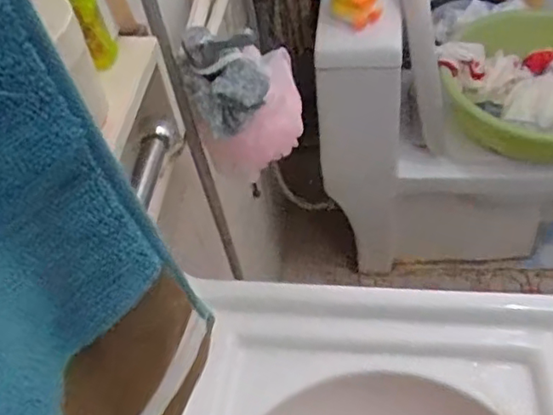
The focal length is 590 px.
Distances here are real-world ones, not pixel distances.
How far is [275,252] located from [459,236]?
0.47 metres

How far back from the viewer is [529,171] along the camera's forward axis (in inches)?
47.92

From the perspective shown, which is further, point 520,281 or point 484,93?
point 520,281

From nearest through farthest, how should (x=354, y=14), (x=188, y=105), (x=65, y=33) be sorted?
(x=65, y=33) → (x=188, y=105) → (x=354, y=14)

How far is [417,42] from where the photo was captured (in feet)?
3.78

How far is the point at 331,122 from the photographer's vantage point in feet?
3.93

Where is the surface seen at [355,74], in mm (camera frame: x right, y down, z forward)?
(144, -243, 1059)

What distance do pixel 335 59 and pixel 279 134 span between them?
1.561ft

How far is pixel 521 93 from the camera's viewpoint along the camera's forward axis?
3.866ft

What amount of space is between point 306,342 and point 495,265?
1072 mm

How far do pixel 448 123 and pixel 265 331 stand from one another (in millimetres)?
865

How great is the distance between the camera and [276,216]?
4.543 ft

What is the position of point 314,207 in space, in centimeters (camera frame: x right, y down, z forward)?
(9.0, -0.2, 139.0)

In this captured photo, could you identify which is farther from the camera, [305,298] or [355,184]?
[355,184]

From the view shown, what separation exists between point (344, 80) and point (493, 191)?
18.15 inches

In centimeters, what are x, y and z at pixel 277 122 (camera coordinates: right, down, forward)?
(0.2, -8.5, 59.0)

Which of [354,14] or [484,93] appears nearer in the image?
[354,14]

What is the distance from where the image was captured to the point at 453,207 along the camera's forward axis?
4.480ft

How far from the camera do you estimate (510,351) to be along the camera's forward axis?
0.58 metres

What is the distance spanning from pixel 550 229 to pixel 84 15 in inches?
59.45

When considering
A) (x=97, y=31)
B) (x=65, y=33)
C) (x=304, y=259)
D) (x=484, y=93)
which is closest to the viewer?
(x=65, y=33)

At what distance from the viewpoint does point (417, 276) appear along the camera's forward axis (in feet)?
5.10

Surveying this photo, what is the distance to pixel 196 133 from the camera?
0.59m
